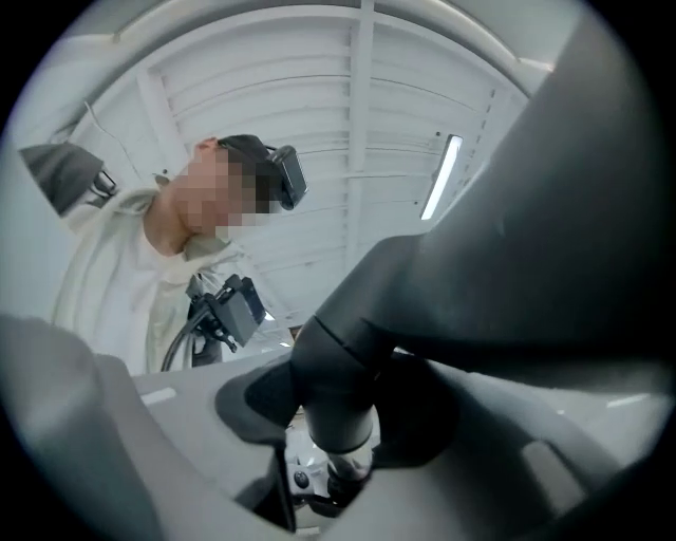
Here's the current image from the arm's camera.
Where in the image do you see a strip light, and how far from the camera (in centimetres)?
(443, 174), 149cm
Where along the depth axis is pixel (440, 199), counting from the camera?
Approximately 219cm
